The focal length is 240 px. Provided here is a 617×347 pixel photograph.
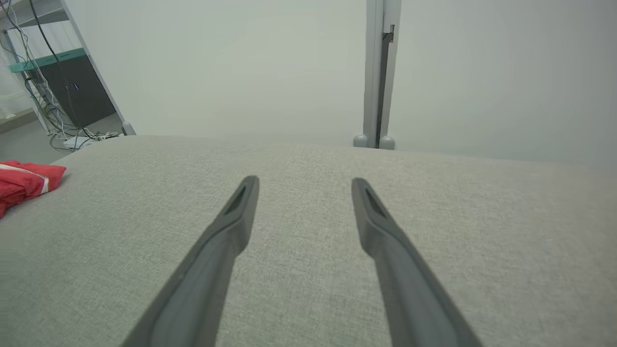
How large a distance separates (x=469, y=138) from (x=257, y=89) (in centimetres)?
56.8

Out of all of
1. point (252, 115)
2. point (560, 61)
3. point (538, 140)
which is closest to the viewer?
point (560, 61)

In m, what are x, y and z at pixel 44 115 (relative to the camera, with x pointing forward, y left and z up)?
(1.581, 1.869, 0.382)

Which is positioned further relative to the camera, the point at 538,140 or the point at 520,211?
the point at 538,140

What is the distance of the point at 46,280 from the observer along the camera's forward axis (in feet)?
0.672

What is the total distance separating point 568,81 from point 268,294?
2.137 ft

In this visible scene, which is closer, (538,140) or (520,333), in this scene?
(520,333)

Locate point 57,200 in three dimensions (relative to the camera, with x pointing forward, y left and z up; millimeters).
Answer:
(316, 352, -43)

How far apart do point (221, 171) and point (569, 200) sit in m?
0.406

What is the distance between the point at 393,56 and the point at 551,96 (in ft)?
1.074

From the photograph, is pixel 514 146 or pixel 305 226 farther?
pixel 514 146

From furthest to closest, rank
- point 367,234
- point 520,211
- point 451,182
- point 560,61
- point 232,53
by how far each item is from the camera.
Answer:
1. point 232,53
2. point 560,61
3. point 451,182
4. point 520,211
5. point 367,234

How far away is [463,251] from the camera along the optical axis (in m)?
0.189

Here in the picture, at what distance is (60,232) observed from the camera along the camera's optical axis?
257mm

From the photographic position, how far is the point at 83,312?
0.583ft

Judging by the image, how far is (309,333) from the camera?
0.495 feet

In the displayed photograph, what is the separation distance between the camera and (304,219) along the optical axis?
23.5cm

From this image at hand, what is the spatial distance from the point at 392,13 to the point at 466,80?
21.1 cm

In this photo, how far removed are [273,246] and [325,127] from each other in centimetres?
50.4

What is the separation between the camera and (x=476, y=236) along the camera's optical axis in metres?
0.201

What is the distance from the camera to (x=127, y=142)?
49.6 centimetres

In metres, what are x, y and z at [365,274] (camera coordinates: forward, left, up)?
(0.180, -0.045, -0.081)

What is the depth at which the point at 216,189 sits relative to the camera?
11.58 inches
